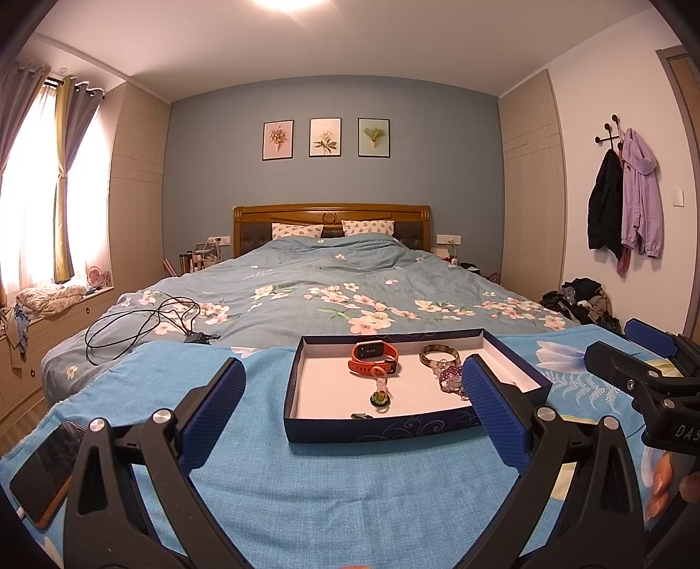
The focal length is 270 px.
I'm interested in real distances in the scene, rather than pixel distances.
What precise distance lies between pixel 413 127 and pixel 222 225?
2.085 meters

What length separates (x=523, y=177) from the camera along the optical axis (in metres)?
2.039

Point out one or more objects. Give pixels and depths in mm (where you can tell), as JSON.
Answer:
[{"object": "phone", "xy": [45, 470]}, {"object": "white floor", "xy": [315, 389], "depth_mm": 310}, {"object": "orange smartwatch", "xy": [373, 356]}, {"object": "pale strap", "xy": [380, 381], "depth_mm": 311}, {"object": "gold-brown bangle", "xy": [438, 349]}]

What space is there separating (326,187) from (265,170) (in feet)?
2.004

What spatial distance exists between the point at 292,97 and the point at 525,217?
2508 mm

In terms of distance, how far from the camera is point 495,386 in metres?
0.080

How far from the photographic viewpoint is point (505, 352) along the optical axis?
1.130 feet

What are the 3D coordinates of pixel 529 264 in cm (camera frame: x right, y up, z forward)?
(161.2, 16.4, 208.4)

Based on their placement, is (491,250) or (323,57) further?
(491,250)

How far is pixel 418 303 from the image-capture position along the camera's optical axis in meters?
1.002

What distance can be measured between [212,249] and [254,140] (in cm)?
114.8

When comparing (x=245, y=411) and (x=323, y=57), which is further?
(x=323, y=57)

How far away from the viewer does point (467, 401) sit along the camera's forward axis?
0.278m

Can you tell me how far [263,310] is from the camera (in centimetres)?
70.5

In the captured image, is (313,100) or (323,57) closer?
(323,57)

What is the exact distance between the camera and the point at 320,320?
0.648 m

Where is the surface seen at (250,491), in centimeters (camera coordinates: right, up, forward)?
(-8.2, -16.6, 15.4)

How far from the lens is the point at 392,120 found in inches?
87.72
